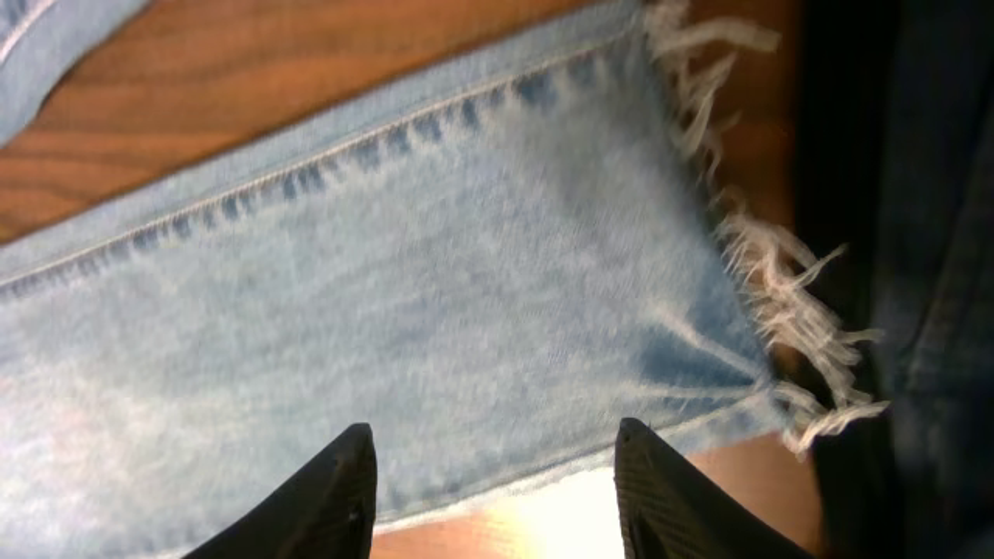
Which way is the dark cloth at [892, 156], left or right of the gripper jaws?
right
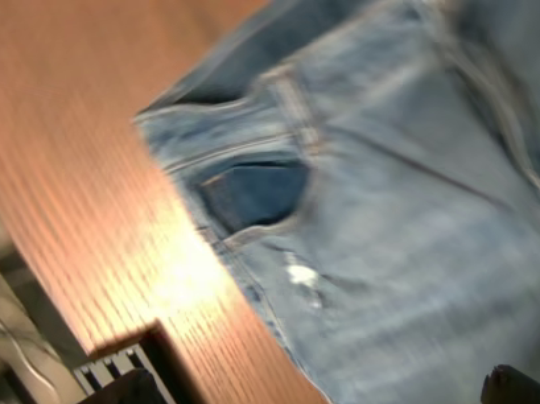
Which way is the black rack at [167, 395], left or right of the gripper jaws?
left
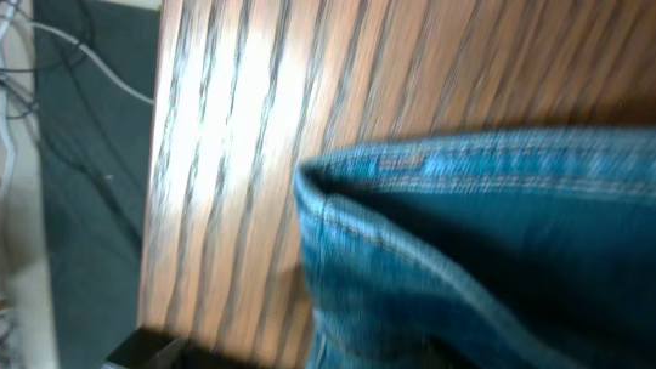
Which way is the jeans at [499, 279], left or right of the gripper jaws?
right
